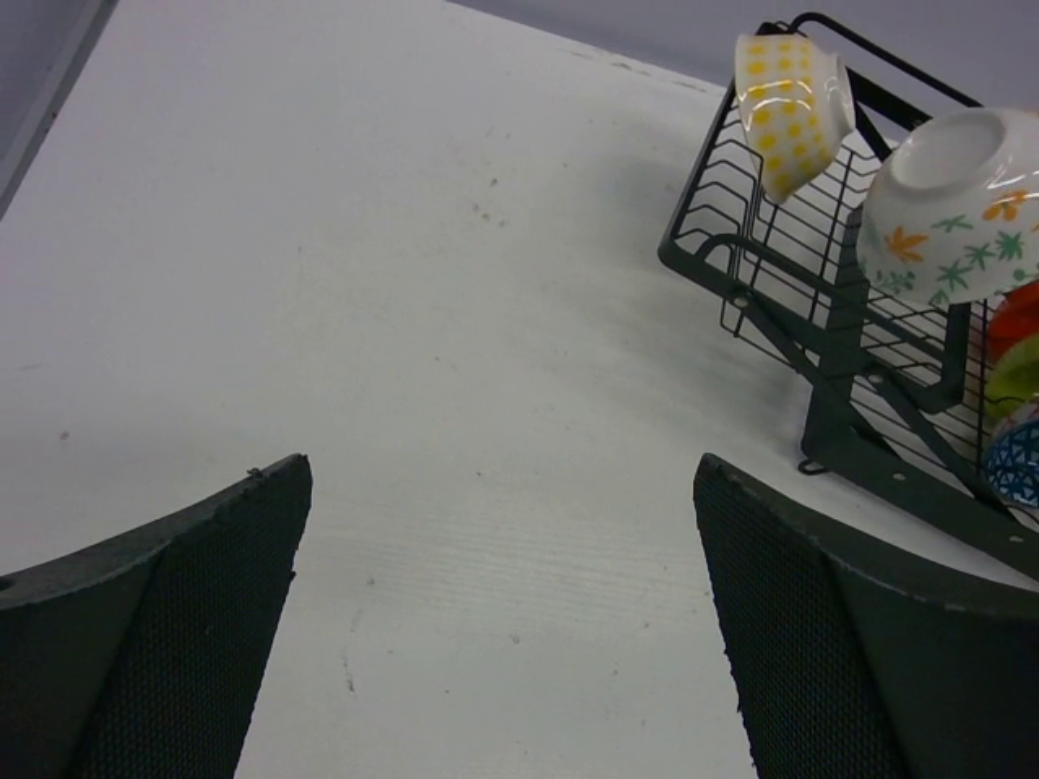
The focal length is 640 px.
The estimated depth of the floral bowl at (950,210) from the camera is 318 mm.
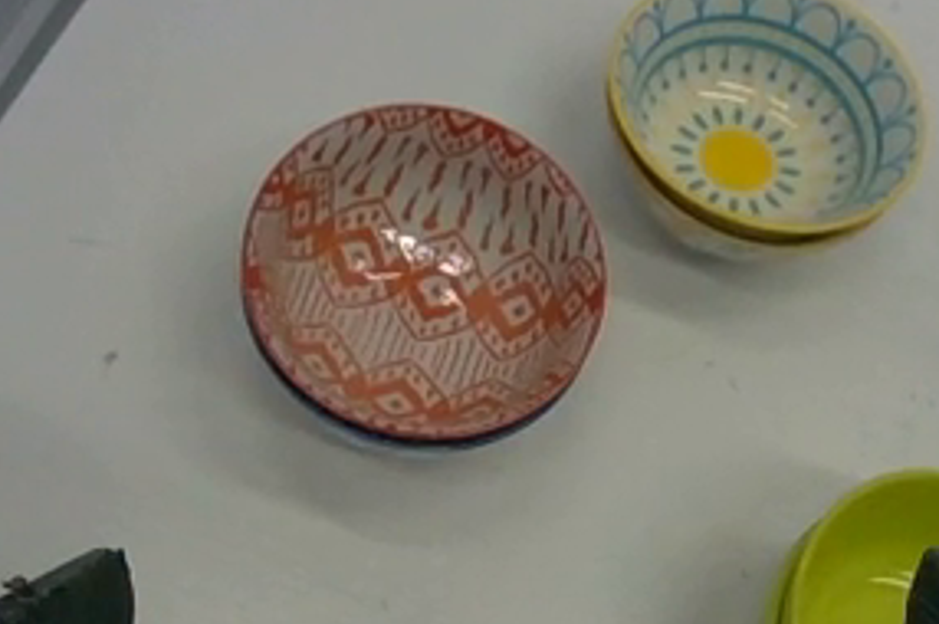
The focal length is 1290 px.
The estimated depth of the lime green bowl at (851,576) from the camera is 441 mm.
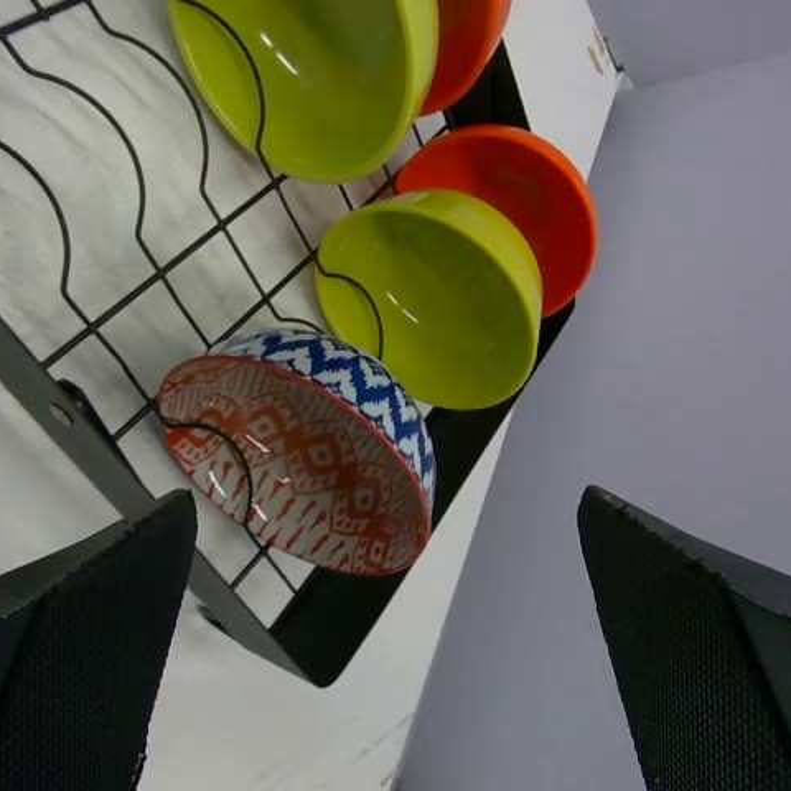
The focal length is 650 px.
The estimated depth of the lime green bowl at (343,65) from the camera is 262 mm.
